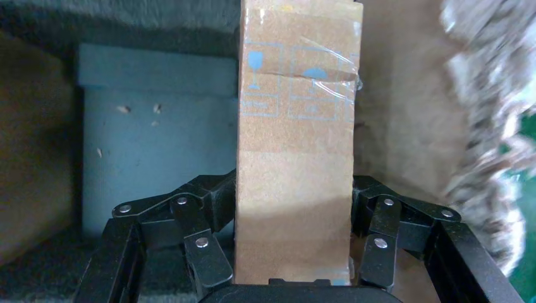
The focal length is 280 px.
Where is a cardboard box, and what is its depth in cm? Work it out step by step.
Pixel: (300, 40)
Edges: (238, 139), (352, 144)
Size in pixels = sqrt((352 - 238)^2 + (144 - 139)^2) = 114 px
True size: about 4.9 cm
Depth = focal length * true size / size in pixels = 280 * 4.9 / 114 = 12.0 cm
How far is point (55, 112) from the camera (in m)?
0.259
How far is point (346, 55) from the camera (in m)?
0.118
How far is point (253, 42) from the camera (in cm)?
11.3
